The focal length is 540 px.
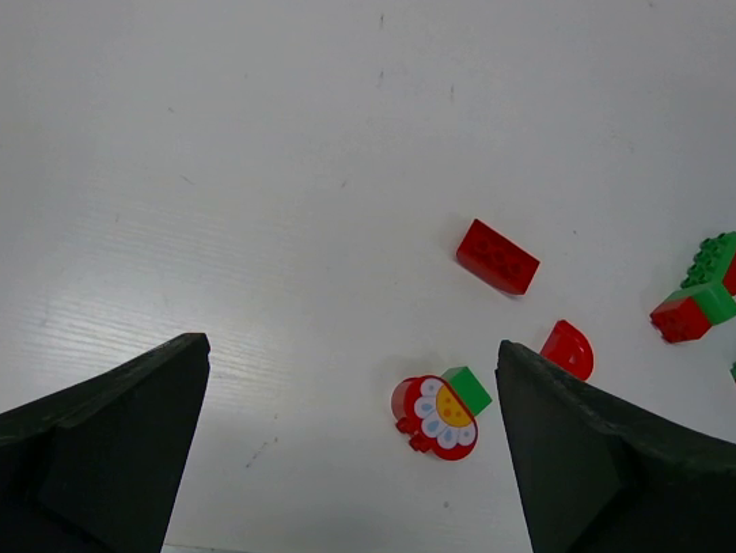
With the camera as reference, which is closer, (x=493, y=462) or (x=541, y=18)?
(x=493, y=462)

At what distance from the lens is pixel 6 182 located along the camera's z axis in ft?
1.179

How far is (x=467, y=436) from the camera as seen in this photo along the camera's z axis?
1.199 feet

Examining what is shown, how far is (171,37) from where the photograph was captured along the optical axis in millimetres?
412

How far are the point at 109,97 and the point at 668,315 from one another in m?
0.474

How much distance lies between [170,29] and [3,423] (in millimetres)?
403

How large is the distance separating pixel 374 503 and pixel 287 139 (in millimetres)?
278

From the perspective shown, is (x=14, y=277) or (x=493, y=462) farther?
(x=493, y=462)

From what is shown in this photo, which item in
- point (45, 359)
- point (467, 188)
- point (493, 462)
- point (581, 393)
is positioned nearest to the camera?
point (581, 393)

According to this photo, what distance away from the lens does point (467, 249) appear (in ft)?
1.349

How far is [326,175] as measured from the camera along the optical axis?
0.416m

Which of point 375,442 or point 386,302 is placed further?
point 386,302

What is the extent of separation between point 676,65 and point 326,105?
1.207ft

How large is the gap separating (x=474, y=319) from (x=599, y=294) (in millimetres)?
120

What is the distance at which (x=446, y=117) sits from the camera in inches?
17.93

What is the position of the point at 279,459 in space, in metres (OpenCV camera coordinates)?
(-0.061, 0.126, 0.363)

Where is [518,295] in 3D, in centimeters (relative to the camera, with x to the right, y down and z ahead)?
(12.2, 1.6, 43.4)

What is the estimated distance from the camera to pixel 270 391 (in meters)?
0.371

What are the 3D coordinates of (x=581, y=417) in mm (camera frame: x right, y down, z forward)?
(36, 24, 88)

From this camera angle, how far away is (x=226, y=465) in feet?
1.161

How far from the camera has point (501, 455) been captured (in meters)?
0.401

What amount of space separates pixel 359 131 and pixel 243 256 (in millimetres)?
139

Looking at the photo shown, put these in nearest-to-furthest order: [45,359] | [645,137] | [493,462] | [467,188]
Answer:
[45,359]
[493,462]
[467,188]
[645,137]
